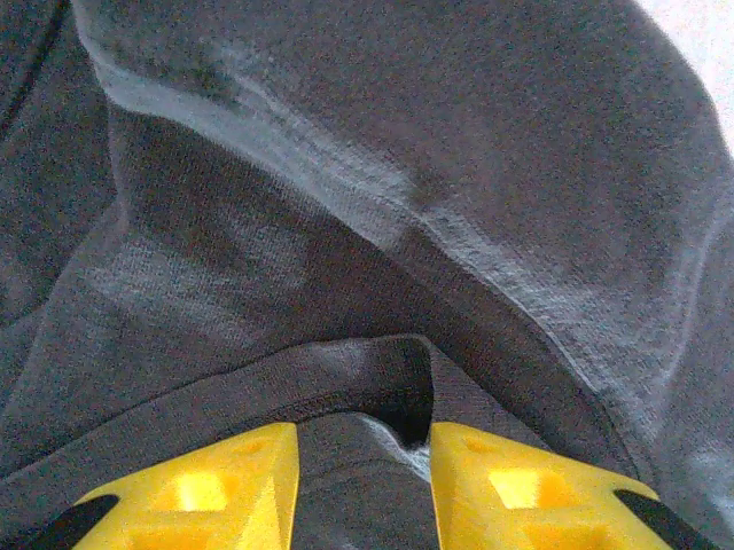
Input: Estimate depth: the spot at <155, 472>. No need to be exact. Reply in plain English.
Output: Its depth is about 7 cm.
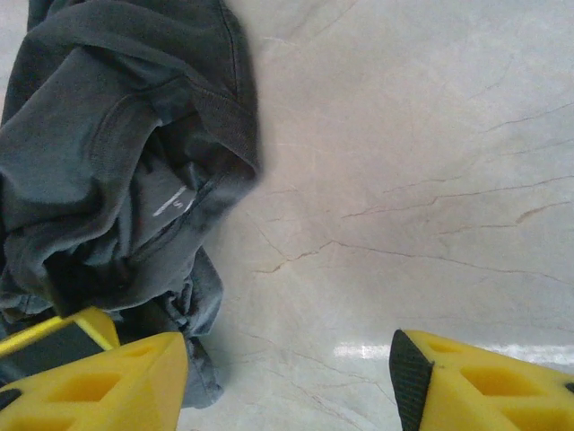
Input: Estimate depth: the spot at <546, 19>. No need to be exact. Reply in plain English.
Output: Its depth is about 13 cm.
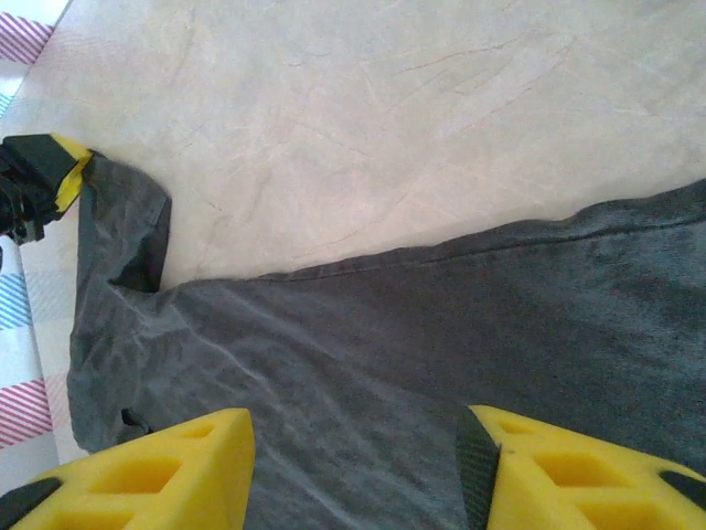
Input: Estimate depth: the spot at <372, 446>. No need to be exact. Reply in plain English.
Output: Its depth is about 24 cm.
